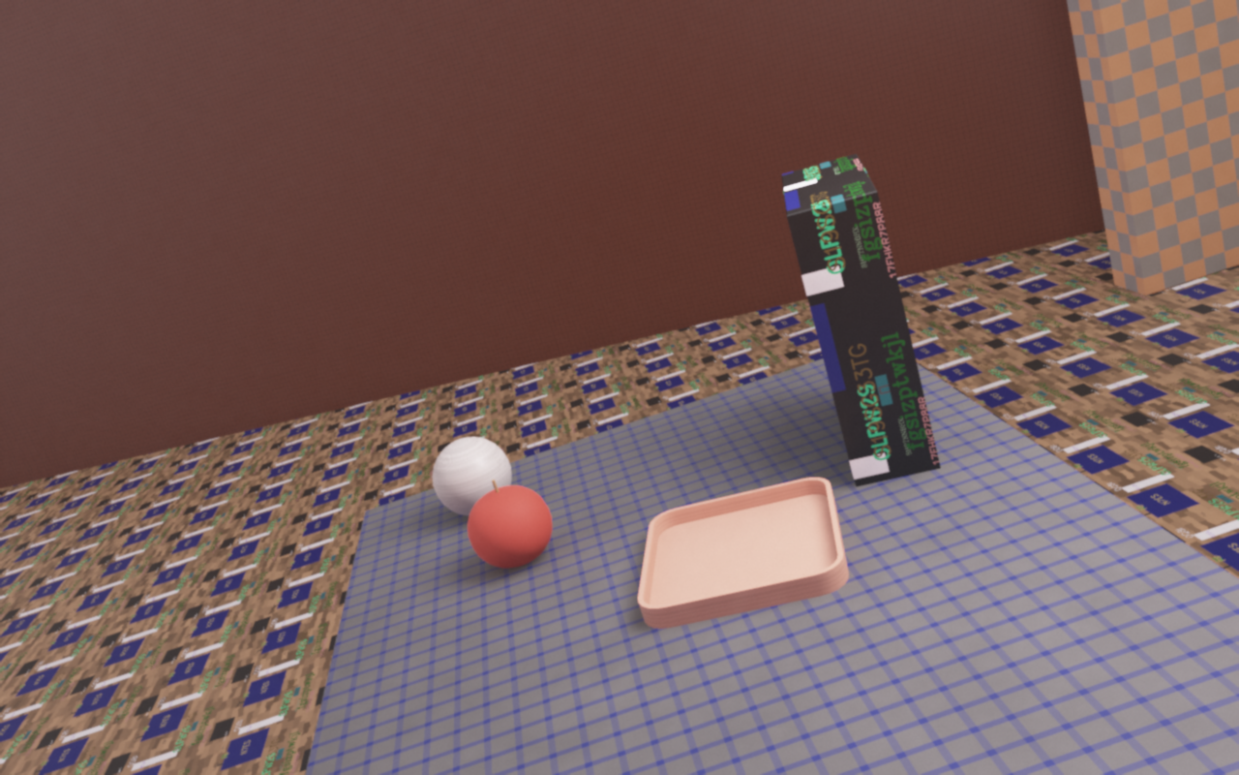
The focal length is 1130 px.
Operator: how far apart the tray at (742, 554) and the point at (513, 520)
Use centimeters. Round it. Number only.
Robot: 17
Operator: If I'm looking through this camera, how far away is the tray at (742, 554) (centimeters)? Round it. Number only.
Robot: 75
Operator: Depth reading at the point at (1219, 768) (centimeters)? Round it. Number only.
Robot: 47
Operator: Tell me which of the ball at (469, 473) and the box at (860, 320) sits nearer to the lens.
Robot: box
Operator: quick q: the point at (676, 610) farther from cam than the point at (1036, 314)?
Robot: no
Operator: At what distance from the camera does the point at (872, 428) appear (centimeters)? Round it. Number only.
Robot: 79
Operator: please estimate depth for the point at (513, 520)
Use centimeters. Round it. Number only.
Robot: 82
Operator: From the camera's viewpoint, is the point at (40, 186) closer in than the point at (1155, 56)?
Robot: no
